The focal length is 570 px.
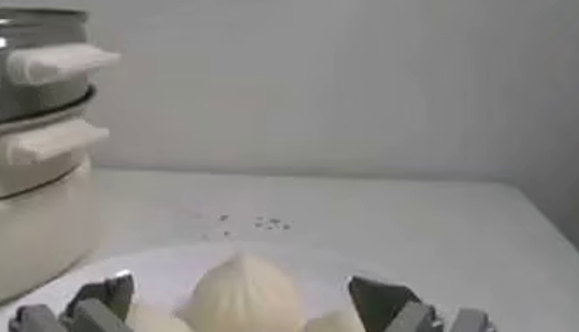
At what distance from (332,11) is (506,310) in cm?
39.2

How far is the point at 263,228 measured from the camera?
23.79 inches

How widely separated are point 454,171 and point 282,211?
0.235 m

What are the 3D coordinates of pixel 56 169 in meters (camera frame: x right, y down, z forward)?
(-0.188, 0.003, 0.439)

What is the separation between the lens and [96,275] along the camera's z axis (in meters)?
0.431

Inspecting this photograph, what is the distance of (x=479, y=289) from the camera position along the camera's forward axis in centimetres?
49.6

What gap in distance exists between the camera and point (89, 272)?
1.398ft

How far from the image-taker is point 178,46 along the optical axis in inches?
28.29

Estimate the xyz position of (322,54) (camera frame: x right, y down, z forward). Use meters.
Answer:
(0.038, -0.137, 0.710)

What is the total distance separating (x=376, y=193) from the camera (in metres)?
0.705

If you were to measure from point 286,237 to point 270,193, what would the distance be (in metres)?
0.127

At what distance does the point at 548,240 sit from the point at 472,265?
103 millimetres

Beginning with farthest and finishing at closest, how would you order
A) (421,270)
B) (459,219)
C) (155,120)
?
(155,120) > (459,219) > (421,270)

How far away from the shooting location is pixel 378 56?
0.706 m

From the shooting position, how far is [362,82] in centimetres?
71.6

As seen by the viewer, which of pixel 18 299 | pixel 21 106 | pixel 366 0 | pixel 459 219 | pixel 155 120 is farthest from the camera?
pixel 155 120

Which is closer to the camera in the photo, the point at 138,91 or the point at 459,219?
the point at 459,219

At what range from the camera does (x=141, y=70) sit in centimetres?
72.9

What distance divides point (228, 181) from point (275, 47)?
0.594ft

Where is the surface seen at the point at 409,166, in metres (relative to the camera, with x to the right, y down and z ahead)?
(0.147, -0.001, 0.741)

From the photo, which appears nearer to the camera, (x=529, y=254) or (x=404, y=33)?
(x=529, y=254)

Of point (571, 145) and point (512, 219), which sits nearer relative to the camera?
point (512, 219)

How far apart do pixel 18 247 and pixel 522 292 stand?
1.336 ft
